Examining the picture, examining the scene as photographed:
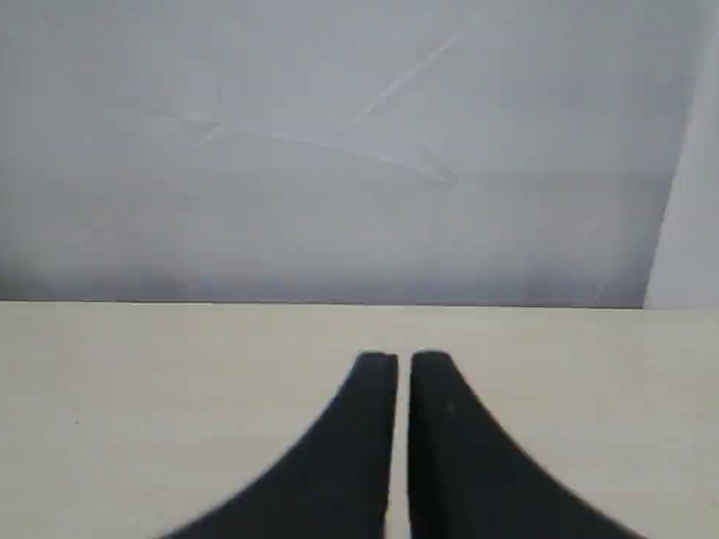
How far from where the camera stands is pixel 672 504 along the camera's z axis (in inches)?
15.87

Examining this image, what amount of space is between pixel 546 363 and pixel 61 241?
0.507 metres

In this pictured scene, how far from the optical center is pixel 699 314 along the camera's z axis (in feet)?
2.195

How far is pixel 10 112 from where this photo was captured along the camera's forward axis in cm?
67.2

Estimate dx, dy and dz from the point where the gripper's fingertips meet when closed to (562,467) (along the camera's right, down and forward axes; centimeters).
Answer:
(12.5, 10.6, 31.6)

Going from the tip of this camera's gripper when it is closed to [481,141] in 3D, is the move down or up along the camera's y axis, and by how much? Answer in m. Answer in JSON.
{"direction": "up", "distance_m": 0.150}

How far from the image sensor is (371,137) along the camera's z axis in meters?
0.660

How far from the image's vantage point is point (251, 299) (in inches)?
28.84

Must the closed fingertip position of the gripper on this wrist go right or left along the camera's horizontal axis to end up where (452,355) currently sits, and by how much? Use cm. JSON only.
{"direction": "right", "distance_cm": 7.3}

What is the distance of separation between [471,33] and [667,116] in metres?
0.205

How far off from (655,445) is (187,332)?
0.407 m

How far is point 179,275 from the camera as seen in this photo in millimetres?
727

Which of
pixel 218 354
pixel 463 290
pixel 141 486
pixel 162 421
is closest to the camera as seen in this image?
pixel 141 486

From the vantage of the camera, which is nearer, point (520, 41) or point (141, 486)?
point (141, 486)

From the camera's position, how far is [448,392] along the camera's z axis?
9.9 centimetres

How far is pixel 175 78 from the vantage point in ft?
2.137

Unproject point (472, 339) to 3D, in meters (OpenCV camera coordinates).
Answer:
(0.103, 0.064, 0.612)

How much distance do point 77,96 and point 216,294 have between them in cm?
23.8

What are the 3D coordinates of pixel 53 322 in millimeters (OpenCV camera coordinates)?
(-285, 49, 647)

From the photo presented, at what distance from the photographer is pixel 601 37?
1.988 ft

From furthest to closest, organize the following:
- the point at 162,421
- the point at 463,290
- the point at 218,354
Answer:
the point at 463,290
the point at 218,354
the point at 162,421

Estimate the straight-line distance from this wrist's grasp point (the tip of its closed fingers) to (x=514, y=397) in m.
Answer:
0.418

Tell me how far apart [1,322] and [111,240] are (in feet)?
0.424

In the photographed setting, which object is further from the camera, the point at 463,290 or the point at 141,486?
the point at 463,290

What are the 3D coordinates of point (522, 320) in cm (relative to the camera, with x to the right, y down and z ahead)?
(15.9, 5.0, 65.0)

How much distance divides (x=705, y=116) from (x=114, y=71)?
561mm

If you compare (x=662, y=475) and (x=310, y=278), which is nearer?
(x=662, y=475)
